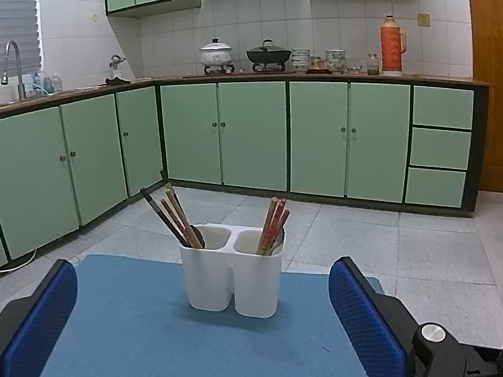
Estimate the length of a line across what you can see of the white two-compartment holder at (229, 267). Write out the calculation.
True size ~ 14.1 cm
Opposite edges: (182, 265), (280, 274)
Size in the image = sqrt((280 - 182)**2 + (274 - 265)**2) = 98 px
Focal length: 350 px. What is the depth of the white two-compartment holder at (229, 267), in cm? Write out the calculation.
Distance = focal length * true size / size in the image = 350 * 14.1 / 98 = 50.4 cm
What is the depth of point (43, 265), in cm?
155.1
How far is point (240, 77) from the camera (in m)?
2.076
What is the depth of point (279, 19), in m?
2.361
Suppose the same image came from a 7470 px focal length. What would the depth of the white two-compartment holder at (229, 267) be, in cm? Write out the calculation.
Distance = focal length * true size / size in the image = 7470 * 14.1 / 98 = 1074.8 cm
